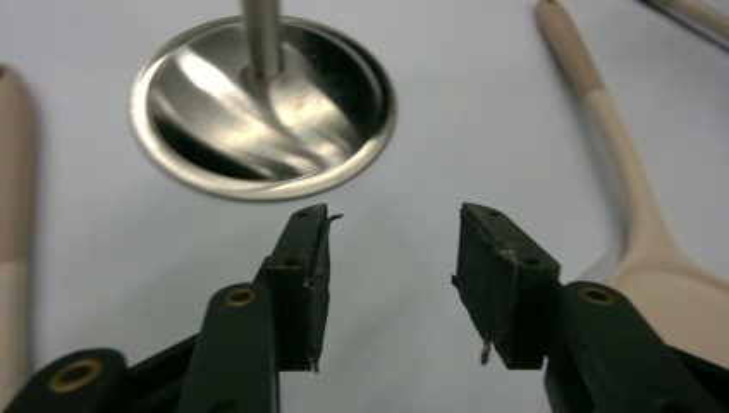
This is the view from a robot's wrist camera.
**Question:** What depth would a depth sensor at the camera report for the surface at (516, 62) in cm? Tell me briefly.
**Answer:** In this image, the depth of the surface at (516, 62) is roughly 27.7 centimetres.

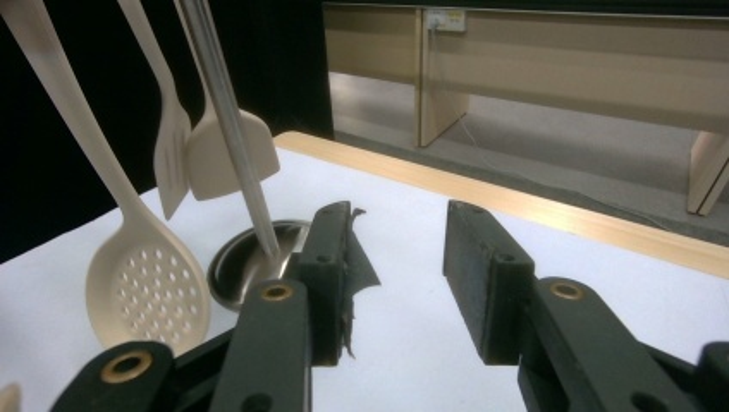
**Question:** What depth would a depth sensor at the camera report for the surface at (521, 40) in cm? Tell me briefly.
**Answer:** In this image, the depth of the surface at (521, 40) is roughly 148.8 centimetres.

